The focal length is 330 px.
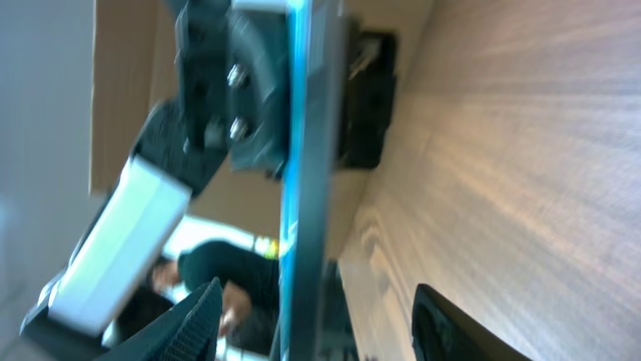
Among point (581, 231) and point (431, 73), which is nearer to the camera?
point (581, 231)

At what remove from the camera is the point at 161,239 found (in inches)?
10.38

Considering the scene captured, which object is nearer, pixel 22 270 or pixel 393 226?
pixel 393 226

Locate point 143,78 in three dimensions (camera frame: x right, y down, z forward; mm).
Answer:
(-447, -259, 830)

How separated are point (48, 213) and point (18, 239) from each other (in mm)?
346

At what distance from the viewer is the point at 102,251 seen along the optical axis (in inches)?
10.44

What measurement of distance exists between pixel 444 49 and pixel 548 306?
1.662 feet

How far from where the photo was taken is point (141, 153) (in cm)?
22.9

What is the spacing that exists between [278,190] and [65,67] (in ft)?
8.242

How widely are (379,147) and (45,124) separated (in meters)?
3.225

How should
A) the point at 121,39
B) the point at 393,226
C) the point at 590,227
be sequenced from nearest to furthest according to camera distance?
the point at 590,227 → the point at 393,226 → the point at 121,39

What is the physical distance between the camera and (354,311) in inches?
29.46

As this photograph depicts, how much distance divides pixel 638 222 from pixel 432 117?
40.2cm

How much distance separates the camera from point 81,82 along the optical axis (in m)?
2.469

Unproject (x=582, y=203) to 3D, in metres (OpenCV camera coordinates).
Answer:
(0.230, 0.020, 0.279)

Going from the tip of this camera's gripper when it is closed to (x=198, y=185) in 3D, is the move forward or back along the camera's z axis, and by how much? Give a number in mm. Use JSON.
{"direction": "forward", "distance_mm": 143}

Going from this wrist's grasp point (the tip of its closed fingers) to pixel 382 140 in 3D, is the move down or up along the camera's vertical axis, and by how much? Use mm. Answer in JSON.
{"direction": "up", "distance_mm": 54}

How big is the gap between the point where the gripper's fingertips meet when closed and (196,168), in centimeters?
16.7

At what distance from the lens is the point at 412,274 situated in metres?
0.532

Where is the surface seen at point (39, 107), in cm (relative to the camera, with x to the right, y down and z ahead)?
(-214.1, -55.2, 247.6)

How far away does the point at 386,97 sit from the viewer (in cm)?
16.3

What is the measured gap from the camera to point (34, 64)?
238.6 cm

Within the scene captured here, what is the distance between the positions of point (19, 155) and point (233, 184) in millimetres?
2726

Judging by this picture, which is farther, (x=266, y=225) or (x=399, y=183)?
(x=266, y=225)

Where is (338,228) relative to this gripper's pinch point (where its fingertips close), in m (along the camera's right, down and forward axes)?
(0.060, 0.107, 0.858)

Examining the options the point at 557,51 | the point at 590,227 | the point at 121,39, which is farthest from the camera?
the point at 121,39

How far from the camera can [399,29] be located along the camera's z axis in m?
0.778
